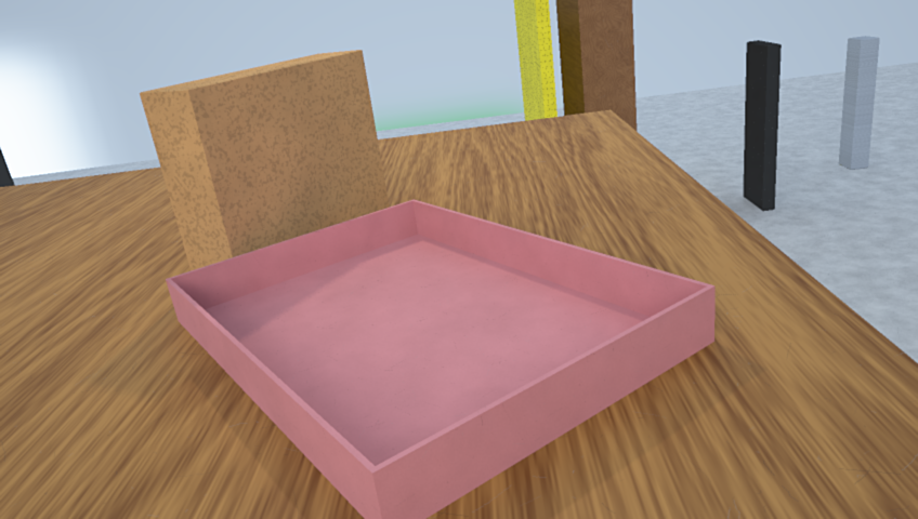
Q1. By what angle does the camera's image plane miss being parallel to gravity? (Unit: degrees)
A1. About 21°.

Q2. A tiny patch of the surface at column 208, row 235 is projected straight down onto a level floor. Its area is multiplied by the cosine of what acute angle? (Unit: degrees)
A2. About 90°.

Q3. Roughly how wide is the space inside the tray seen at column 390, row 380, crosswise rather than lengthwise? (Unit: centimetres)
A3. About 20.0 centimeters.

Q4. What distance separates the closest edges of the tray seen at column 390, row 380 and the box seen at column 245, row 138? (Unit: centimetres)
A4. About 0.6 centimeters.

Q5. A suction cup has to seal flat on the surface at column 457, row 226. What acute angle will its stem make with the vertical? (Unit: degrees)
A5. About 90°.

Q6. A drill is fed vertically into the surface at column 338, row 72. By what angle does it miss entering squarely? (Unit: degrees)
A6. About 90°.

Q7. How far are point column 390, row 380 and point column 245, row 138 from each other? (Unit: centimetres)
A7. About 23.9 centimeters.

